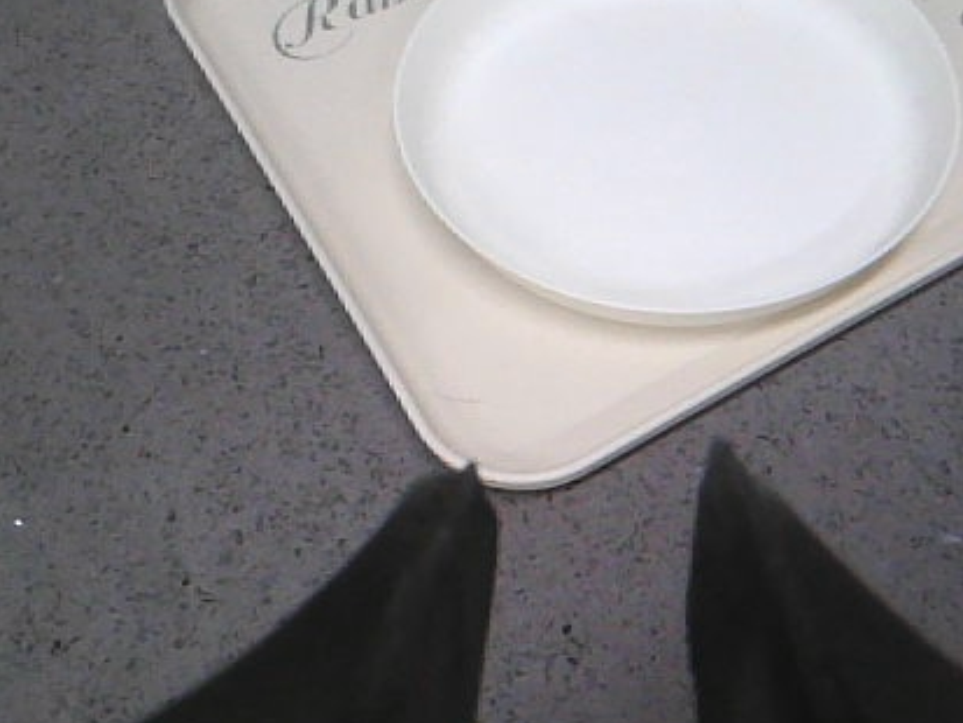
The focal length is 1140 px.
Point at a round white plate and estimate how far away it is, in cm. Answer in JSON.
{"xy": [672, 113], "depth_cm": 38.9}
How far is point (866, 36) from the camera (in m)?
0.402
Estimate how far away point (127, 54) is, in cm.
41.7
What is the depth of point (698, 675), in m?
0.116
